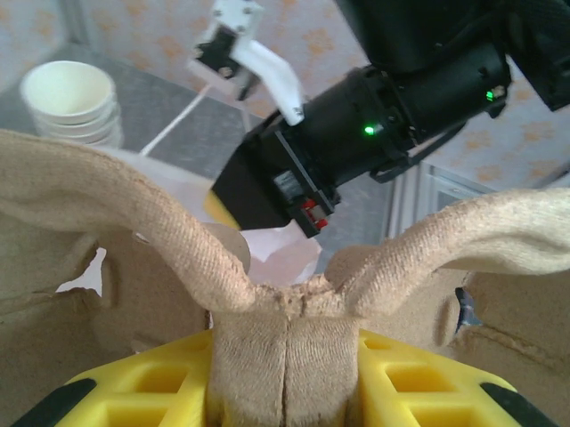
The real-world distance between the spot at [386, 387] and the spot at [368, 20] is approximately 14.0 centimeters.
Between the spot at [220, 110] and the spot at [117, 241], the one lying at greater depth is the spot at [220, 110].
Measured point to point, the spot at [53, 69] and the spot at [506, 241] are 47.6 centimeters apart.
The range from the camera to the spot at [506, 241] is 6.5 centimeters.
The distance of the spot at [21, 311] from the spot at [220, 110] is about 64.5 centimeters.
